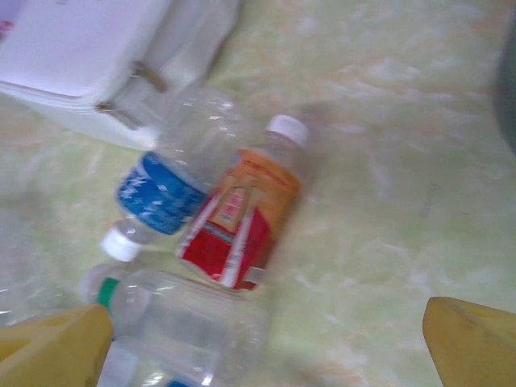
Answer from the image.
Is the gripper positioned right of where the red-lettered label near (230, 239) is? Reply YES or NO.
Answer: YES
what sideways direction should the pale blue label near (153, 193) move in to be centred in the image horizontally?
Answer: right
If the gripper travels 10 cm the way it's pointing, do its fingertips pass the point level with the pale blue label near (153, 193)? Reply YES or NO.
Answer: NO
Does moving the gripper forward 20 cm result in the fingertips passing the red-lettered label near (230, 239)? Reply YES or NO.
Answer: YES
